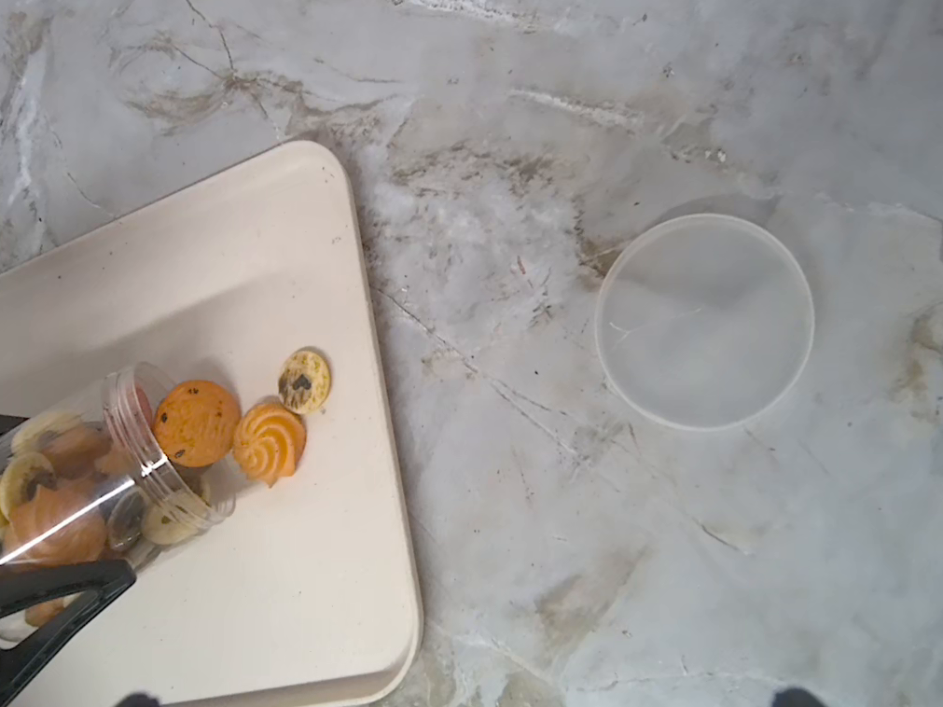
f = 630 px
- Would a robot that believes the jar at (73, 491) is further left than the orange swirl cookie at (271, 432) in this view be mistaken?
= no
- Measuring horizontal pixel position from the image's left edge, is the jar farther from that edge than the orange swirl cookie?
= no
